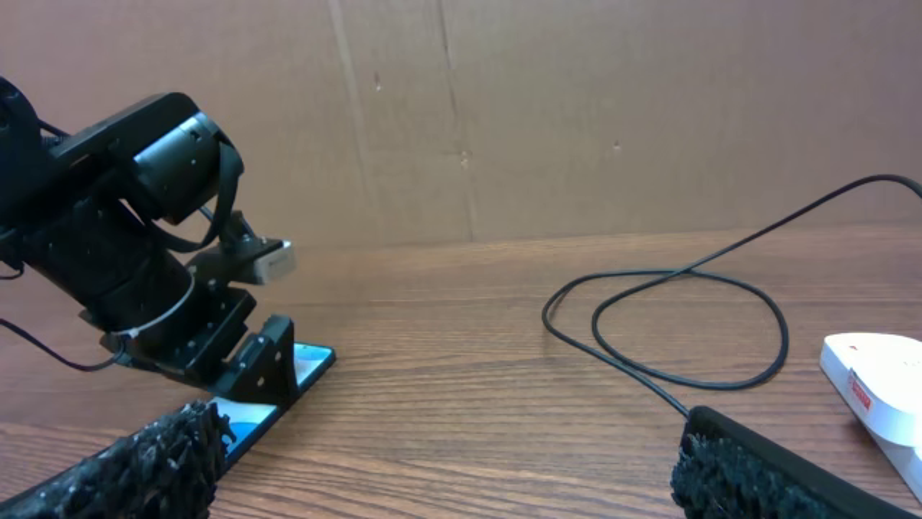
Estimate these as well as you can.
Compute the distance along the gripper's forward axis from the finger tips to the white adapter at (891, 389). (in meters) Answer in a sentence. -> Only counting the approach direction, the white adapter at (891, 389) is forward of the fingertip plane by 0.130 m.
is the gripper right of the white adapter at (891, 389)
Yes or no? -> no
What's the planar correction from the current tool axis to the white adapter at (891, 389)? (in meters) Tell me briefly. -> Move the gripper 0.236 m right and 0.100 m down.
